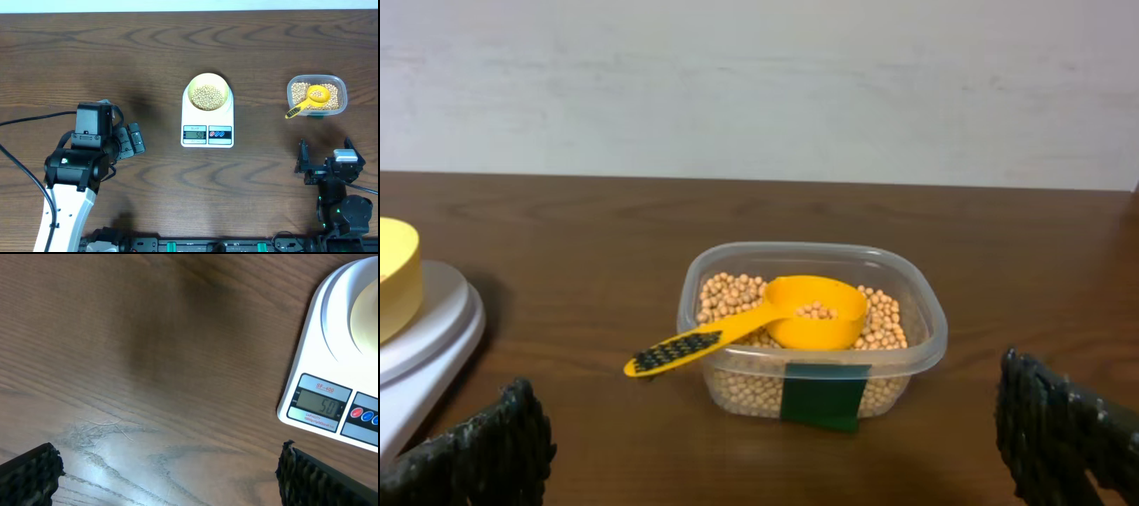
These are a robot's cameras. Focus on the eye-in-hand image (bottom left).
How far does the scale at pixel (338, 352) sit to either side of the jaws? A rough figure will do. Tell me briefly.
Roughly 7in to the right for the scale at pixel (338, 352).
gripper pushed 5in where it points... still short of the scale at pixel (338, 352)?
yes
